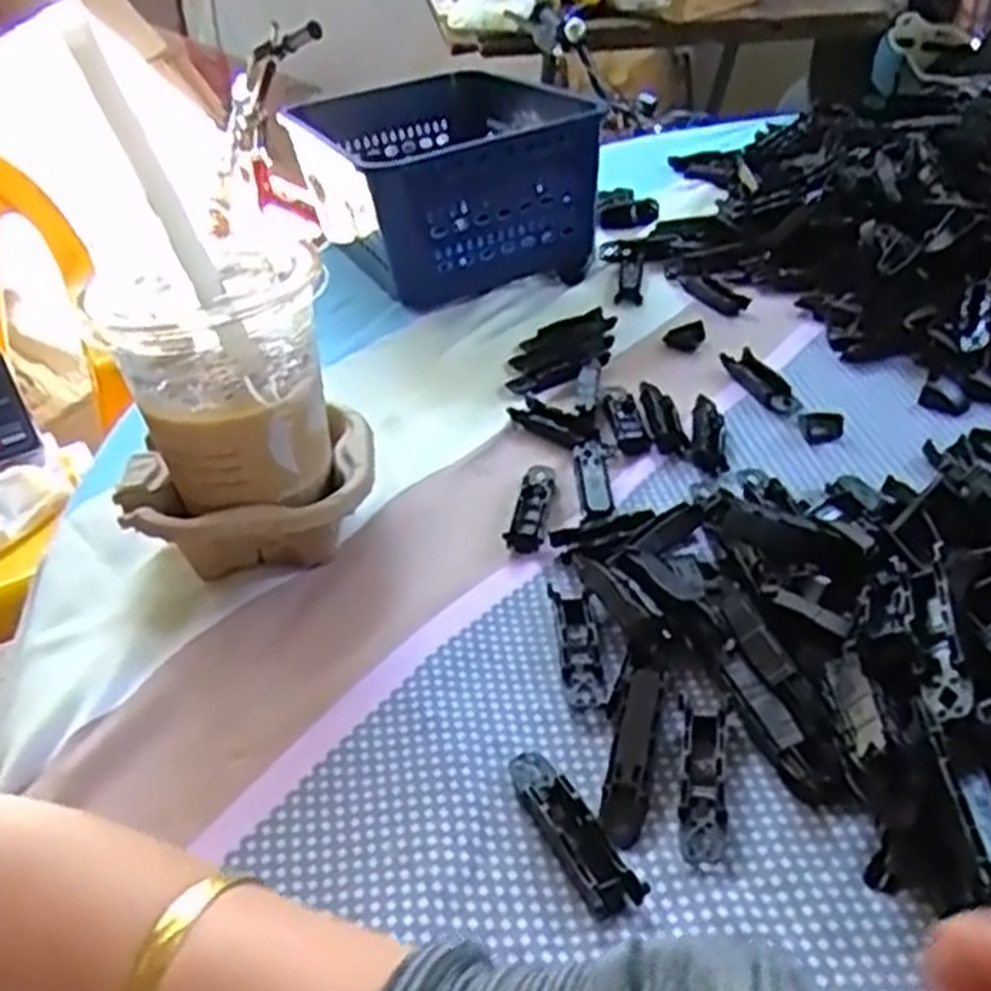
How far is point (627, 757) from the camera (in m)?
0.331
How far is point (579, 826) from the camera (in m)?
0.314
